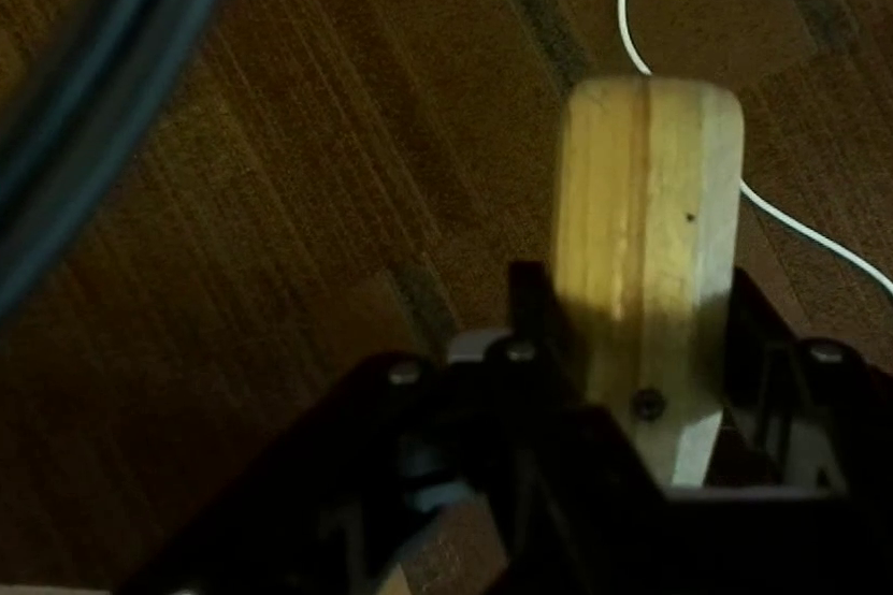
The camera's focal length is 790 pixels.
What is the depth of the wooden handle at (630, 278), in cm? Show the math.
Actual span ≈ 3.3 cm
Edges: (553, 273), (729, 286)
Apparent span = √((729 − 553)² + (286 − 273)²) = 176 px
Distance from the camera = focal length × actual span ÷ apparent span = 790 × 3.3 ÷ 176 = 14.8 cm
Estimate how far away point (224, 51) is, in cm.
99.3
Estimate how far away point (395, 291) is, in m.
1.010
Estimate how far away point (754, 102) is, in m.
1.020
